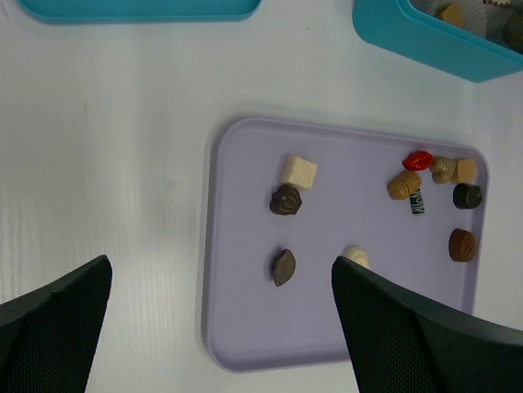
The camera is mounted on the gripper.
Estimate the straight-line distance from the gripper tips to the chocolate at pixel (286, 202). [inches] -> About 6.7 inches.
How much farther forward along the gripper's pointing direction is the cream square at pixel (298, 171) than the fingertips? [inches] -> About 6.0 inches.
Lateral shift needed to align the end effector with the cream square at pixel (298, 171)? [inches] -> 2.5 inches to the right.
